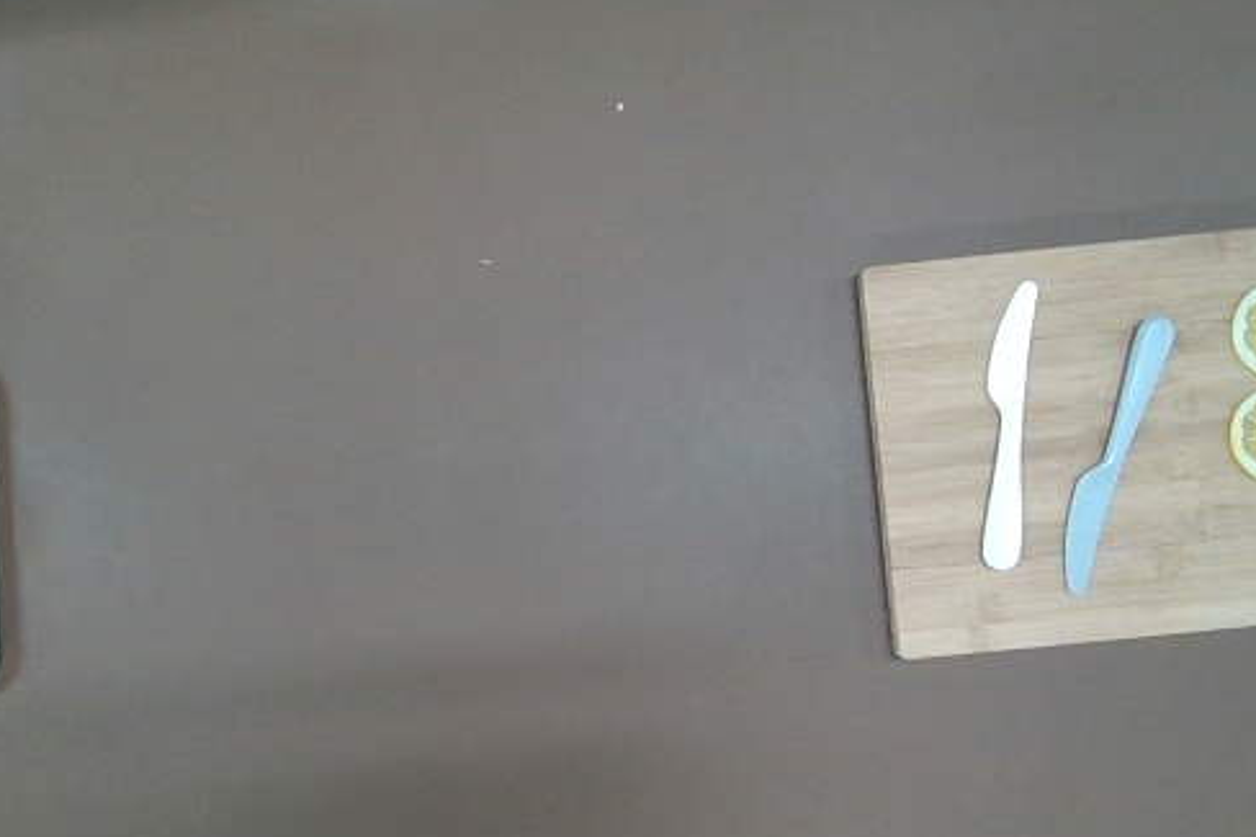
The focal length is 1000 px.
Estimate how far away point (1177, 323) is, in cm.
59.5
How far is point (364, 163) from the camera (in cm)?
62.1
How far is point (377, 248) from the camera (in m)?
0.62
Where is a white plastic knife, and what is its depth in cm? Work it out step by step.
Position in the image: (1012, 346)
Opposite edges: (997, 570), (1014, 292)
Apparent size = √((1014 - 997)² + (570 - 292)²) = 279 px
True size ≈ 16.7 cm
Depth = focal length · true size / apparent size = 1000 · 16.7 / 279 = 59.9 cm
